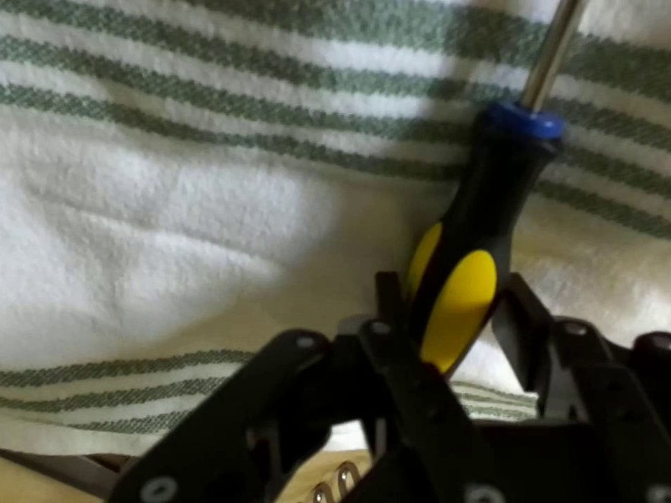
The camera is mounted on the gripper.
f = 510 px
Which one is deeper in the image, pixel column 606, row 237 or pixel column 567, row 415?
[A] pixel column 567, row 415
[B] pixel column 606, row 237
[B] pixel column 606, row 237
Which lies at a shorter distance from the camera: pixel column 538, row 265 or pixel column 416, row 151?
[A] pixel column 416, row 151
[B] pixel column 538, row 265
[A] pixel column 416, row 151
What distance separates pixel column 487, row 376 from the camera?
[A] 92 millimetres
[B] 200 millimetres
[B] 200 millimetres
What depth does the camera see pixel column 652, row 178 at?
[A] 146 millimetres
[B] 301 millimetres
[A] 146 millimetres
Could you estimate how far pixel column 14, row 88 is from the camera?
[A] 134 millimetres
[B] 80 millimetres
[A] 134 millimetres
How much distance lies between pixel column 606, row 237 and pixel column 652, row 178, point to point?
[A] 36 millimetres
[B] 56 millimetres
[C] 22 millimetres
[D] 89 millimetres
[C] 22 millimetres
